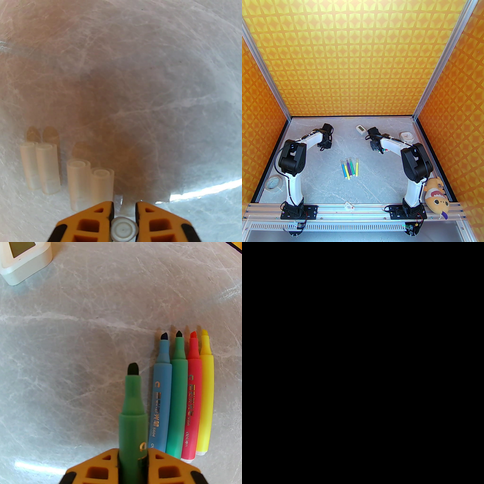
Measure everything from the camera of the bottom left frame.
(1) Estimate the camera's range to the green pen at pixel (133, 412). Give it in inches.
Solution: 2.8 in
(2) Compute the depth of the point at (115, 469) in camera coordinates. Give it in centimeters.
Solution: 6.2 cm
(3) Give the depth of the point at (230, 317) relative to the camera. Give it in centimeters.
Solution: 15.5 cm
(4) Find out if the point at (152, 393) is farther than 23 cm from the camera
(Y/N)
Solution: N
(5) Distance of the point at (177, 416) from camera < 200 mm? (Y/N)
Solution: Y
